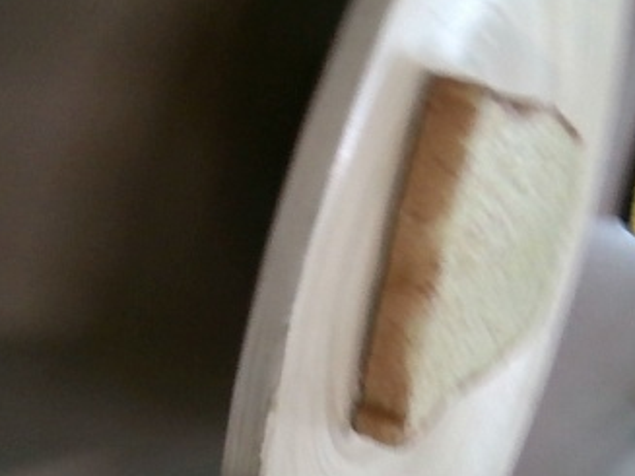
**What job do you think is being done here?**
It may be serving or moving a slice of food on a plate, though the photo doesn't show the action clearly.

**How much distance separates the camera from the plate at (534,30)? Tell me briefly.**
The plate at (534,30) sits about 0.252 metres away.

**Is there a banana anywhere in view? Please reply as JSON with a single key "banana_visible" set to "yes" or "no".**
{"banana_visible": "no"}

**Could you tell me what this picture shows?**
It is a blurry, tilted close-up of a slice of bread or cake with a brown crust on a whitish plate, against a dark background.

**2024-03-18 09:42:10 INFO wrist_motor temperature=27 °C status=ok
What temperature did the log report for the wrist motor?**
The log reported 27 °C.

